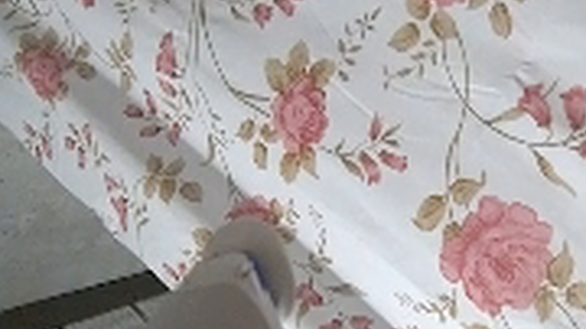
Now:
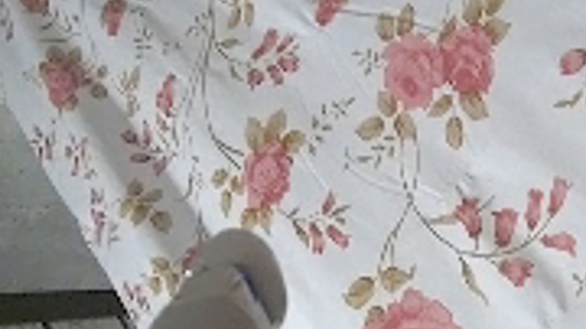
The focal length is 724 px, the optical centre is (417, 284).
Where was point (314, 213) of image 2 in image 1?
[361, 142]
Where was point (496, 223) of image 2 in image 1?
[566, 105]
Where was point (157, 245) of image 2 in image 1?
[195, 217]
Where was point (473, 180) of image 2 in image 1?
[532, 66]
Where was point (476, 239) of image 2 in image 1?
[548, 128]
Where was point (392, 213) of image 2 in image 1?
[448, 122]
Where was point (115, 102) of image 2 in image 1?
[107, 78]
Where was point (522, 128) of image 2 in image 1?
out of view
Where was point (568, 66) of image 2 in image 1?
out of view
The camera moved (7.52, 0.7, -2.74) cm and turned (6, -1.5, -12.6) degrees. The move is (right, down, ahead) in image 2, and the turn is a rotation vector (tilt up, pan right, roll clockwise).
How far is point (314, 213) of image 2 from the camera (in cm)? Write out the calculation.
Match in image 1: (361, 142)
Lens distortion: small, but non-square pixels can throw off triangulation
Depth ≈ 61.7 cm
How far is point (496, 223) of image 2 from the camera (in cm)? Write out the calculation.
Match in image 1: (566, 105)
Lens distortion: small, but non-square pixels can throw off triangulation
Depth ≈ 53.8 cm
